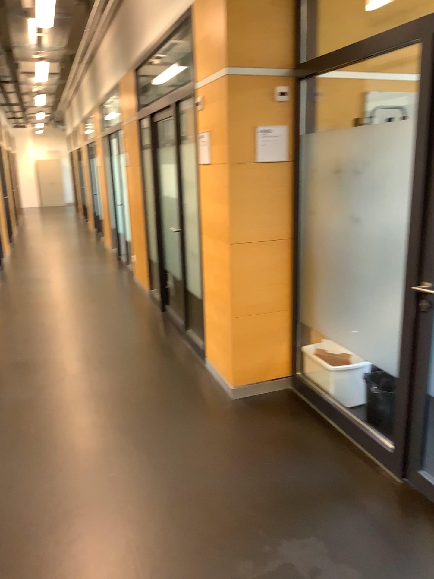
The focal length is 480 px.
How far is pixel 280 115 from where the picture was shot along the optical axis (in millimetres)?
2924

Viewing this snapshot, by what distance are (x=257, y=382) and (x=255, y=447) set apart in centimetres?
69

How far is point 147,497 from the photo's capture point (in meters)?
2.36

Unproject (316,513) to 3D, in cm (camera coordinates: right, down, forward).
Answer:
(46, 106, 223)

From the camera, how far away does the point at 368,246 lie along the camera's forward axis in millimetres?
2510

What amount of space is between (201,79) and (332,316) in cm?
173

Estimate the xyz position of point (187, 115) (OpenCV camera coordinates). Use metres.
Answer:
(-0.22, -1.30, 3.73)

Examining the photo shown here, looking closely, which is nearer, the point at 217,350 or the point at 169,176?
the point at 217,350

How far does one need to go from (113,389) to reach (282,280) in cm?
146

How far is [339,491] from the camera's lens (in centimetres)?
238

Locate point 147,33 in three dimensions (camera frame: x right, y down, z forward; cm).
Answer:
(-59, -214, 414)

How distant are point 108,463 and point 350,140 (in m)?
2.17

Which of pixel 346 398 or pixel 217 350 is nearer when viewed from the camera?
pixel 346 398

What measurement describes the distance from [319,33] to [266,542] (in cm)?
298

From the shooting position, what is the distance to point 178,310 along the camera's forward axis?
4.17 meters

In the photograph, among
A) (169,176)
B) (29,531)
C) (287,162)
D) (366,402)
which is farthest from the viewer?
(169,176)

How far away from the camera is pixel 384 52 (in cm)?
229

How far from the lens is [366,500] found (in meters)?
2.30

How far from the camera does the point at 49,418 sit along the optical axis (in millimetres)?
3117

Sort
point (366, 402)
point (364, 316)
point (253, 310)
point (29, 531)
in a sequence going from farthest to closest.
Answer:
point (253, 310)
point (366, 402)
point (364, 316)
point (29, 531)

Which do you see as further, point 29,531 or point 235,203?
point 235,203

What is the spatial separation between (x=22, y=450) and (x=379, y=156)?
2.52 m

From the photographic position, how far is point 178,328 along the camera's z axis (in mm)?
4242
